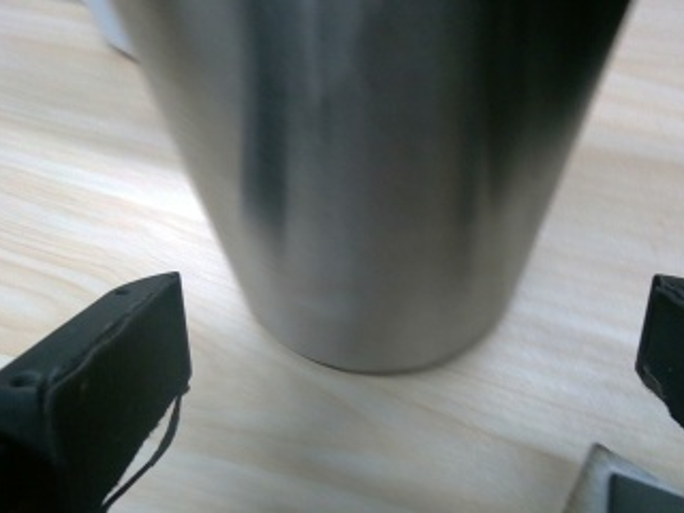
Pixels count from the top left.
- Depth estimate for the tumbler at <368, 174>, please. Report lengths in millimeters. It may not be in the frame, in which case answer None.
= 69
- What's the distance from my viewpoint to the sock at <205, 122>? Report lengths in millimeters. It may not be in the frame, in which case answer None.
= None
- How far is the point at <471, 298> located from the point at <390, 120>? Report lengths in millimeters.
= 55
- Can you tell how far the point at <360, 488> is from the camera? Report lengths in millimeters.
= 108
